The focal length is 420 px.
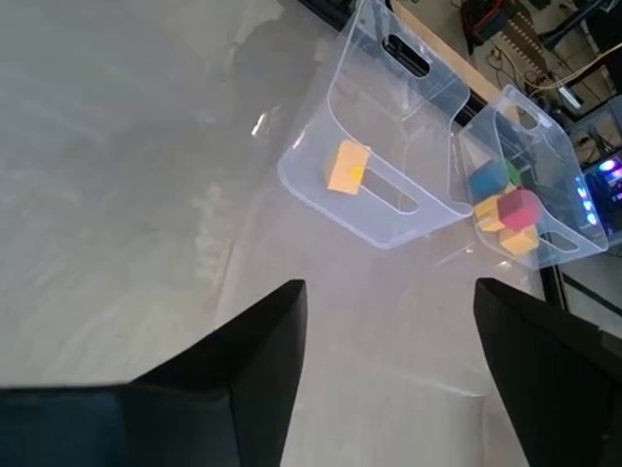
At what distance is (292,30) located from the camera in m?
0.44

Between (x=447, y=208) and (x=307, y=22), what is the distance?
291 mm

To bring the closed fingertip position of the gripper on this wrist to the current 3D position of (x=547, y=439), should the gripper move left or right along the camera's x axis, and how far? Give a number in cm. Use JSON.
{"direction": "right", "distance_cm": 2.2}

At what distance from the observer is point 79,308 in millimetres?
220

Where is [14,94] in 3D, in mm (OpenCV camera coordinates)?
(-167, -79, 253)

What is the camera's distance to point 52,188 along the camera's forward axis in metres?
0.24

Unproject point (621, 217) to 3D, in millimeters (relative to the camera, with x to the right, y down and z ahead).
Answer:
(2133, -112, 2694)

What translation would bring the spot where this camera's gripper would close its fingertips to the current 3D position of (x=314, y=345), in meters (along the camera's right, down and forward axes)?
(-0.017, 0.056, 0.175)

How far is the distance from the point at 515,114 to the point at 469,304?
280 millimetres

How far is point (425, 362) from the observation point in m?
0.33

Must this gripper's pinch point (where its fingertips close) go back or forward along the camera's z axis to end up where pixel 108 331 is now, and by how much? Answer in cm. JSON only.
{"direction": "forward", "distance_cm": 11.4}

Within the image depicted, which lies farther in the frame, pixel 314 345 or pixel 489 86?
pixel 489 86

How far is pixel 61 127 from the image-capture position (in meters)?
0.26

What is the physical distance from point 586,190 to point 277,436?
21.38 inches

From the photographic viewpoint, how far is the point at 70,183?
24.7 centimetres

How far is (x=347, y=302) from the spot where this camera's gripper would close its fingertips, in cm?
21.0

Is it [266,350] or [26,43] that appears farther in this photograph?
[26,43]

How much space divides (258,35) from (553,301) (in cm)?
42.9

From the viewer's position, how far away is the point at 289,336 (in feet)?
0.28

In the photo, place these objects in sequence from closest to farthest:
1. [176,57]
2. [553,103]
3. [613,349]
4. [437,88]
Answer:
[613,349], [176,57], [437,88], [553,103]

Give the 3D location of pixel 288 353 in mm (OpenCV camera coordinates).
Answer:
(-4, 24, 86)

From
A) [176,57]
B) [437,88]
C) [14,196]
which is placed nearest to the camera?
[14,196]

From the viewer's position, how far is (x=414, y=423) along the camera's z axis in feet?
0.97

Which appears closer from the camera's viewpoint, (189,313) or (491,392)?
(189,313)

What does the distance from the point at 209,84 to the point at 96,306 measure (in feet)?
0.64

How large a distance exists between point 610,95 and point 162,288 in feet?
13.64

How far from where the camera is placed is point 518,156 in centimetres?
57.7
